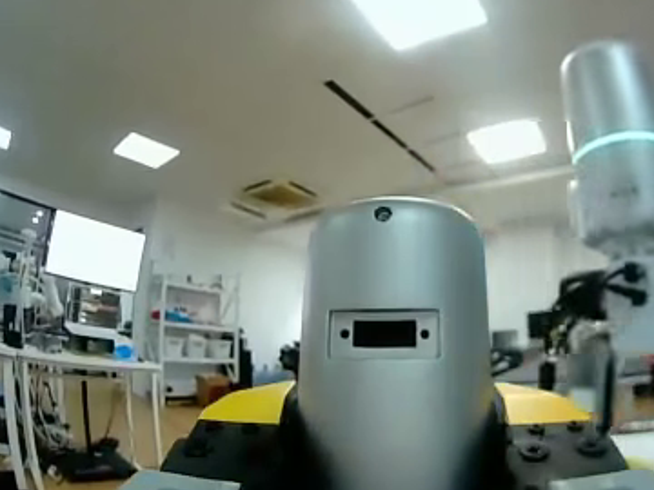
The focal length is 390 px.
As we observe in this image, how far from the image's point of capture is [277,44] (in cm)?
220.8

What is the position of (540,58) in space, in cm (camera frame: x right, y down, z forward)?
(136.5, -124.0, 203.6)

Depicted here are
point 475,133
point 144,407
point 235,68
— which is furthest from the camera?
point 144,407

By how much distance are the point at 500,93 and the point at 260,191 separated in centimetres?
293.3

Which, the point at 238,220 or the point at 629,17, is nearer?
the point at 629,17

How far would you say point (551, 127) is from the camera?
278.3 centimetres

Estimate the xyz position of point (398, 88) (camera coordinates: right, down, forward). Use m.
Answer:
(0.489, -1.133, 2.577)

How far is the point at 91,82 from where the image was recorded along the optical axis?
2.47m

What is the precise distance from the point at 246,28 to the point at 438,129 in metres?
1.82

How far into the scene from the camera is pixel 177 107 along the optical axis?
2.89 m

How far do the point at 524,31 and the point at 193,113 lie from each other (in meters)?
2.58

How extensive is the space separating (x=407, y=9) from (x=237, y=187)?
3.13 metres

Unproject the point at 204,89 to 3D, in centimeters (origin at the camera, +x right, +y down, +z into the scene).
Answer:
(-97.7, -114.8, 267.2)

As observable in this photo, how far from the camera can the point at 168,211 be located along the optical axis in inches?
190.60

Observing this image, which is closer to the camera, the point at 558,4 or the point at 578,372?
the point at 578,372

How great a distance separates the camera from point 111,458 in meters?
1.86

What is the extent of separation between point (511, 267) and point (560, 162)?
1601 mm

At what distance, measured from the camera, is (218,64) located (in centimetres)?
239.1

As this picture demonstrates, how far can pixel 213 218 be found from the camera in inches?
206.65

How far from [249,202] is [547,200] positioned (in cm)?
372.5

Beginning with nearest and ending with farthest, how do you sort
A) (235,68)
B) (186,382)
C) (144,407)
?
(235,68), (144,407), (186,382)

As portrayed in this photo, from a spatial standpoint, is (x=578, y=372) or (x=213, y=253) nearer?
(x=578, y=372)

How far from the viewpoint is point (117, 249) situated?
2053mm
